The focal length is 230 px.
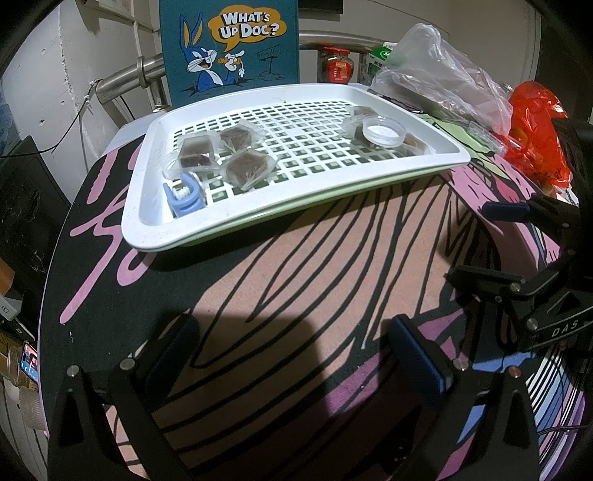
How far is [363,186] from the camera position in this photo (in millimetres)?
136

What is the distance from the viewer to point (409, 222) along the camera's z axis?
160 mm

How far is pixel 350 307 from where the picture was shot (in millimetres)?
121

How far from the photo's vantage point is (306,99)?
0.983 ft

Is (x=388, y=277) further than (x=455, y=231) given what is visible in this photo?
No

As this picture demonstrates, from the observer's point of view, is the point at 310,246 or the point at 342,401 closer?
the point at 342,401

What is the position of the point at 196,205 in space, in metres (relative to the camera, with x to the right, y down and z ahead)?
(-0.062, -0.028, 0.135)

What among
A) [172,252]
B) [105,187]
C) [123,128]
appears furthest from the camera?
[123,128]

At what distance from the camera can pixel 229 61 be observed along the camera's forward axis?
12.02 inches

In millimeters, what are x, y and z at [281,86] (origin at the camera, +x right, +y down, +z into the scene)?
(-19, -249, 281)

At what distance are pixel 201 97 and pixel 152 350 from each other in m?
0.44

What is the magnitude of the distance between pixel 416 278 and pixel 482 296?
1.87 inches

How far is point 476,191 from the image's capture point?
0.19m

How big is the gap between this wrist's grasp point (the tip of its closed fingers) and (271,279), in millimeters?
22

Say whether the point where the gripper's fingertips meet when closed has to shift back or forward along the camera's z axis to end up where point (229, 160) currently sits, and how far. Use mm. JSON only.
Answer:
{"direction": "forward", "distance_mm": 26}

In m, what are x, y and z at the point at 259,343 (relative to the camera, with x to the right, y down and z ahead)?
(-0.018, 0.048, 0.109)

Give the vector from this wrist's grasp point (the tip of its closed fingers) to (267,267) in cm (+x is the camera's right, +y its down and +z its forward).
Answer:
(-1.6, -2.4, 0.6)

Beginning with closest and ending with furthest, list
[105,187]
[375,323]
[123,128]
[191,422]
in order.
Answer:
[191,422]
[375,323]
[105,187]
[123,128]

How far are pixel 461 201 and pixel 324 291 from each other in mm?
174

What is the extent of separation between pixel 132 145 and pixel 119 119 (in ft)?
1.02

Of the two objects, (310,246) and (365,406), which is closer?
(365,406)

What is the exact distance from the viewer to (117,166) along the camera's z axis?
224 mm

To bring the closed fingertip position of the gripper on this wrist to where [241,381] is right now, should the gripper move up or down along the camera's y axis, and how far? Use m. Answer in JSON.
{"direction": "down", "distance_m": 0.030}

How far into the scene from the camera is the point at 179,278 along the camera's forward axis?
13.1 cm

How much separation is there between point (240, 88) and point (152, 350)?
454 mm

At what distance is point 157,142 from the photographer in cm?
19.5

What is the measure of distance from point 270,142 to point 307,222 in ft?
0.35
